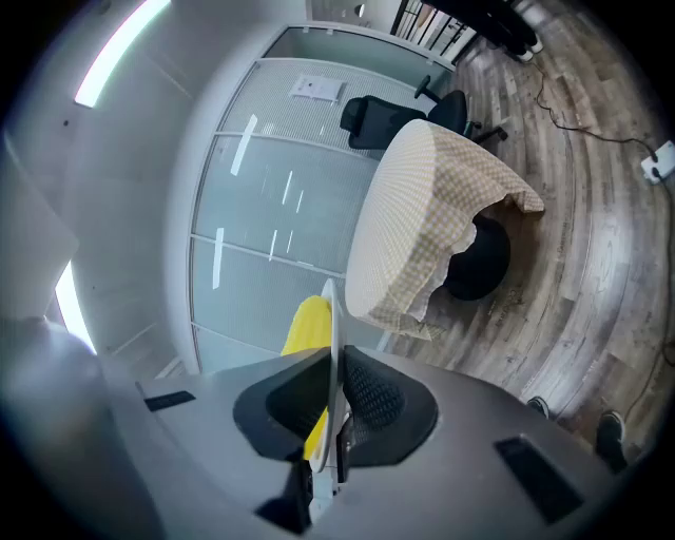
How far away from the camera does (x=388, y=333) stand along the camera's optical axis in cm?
159.1

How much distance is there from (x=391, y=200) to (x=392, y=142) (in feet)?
1.57

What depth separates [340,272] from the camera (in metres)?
1.46

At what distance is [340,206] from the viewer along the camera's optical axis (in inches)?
52.29

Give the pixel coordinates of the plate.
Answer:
[333,347]

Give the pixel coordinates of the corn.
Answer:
[307, 323]

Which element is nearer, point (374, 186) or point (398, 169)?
point (398, 169)

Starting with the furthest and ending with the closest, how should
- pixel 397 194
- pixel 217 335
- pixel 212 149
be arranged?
pixel 217 335 > pixel 212 149 > pixel 397 194

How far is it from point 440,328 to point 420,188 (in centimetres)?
74.0

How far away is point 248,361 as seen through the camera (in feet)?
5.45

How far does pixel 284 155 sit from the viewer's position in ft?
3.93

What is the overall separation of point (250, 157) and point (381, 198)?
1.32m

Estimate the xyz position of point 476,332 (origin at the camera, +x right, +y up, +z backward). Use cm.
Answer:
(77.7, -35.1, -69.8)

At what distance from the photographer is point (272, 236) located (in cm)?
136.3

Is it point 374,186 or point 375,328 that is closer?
point 374,186

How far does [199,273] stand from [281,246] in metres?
1.00

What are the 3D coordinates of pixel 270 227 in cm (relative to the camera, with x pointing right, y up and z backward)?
(-60.6, 38.8, -134.3)

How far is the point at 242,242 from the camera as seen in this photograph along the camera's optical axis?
4.454 feet

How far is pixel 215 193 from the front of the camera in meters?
1.24
